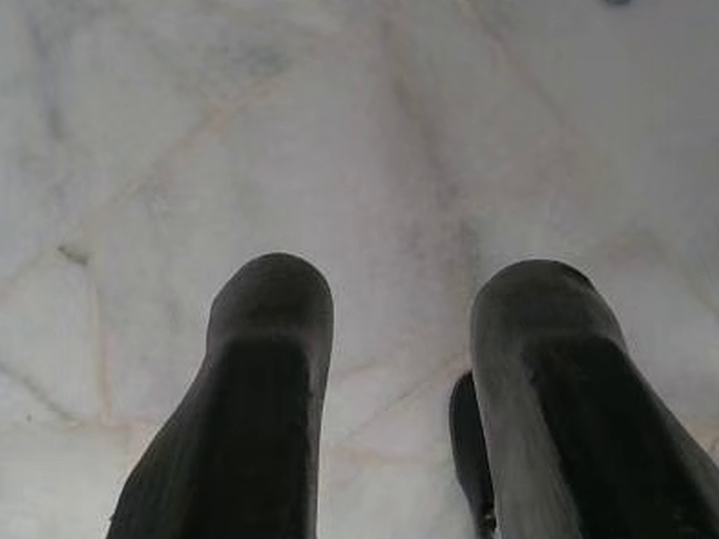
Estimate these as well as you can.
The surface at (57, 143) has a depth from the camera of 66.0 centimetres.
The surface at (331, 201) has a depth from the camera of 63.7 centimetres.
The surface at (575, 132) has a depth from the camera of 62.8 centimetres.
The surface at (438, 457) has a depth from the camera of 62.0 centimetres.
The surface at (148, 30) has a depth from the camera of 66.0 centimetres.
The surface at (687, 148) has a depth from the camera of 62.2 centimetres.
